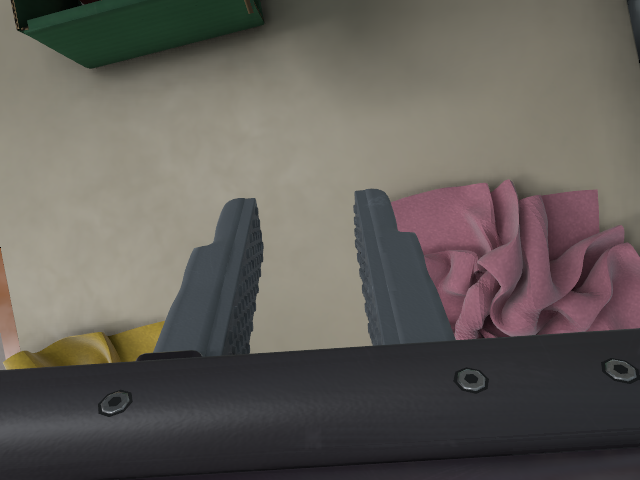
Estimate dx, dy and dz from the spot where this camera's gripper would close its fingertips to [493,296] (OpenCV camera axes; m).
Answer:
(0.139, 0.050, 0.223)

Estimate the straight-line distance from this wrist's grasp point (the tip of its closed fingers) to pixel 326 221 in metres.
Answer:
0.269

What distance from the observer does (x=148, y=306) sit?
0.451 metres

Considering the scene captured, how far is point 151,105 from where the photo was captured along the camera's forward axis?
44.8 centimetres

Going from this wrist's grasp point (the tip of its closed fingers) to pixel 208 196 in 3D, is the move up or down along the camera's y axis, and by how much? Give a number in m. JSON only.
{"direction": "up", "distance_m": 0.032}

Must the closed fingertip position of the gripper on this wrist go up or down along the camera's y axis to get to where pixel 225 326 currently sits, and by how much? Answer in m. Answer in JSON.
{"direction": "down", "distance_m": 0.024}

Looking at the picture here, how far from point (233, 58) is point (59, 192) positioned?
202 mm

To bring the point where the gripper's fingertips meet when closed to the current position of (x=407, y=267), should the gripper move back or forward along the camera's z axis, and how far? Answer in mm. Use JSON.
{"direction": "back", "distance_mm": 46}

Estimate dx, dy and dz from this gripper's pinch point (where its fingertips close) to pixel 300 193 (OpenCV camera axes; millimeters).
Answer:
(-13, -34, 270)

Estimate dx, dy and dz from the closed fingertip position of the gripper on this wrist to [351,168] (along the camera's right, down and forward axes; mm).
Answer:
(31, -55, 265)

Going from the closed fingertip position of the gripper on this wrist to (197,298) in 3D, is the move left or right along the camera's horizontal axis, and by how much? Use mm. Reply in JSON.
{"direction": "left", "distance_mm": 24}

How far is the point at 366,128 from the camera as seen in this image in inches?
16.80

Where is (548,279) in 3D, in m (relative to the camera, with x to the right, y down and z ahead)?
(0.168, 0.029, 0.367)

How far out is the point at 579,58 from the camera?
40.7 cm

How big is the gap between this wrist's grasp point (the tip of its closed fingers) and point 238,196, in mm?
287

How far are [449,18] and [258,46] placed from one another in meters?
0.164

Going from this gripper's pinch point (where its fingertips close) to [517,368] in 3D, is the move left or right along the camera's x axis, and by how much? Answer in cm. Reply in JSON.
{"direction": "right", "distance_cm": 3.2}

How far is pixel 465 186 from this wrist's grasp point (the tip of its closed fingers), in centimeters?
27.8

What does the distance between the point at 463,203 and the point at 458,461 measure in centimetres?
37.2

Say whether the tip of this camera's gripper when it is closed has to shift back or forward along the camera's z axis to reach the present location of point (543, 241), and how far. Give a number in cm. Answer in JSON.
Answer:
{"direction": "forward", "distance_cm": 21.0}
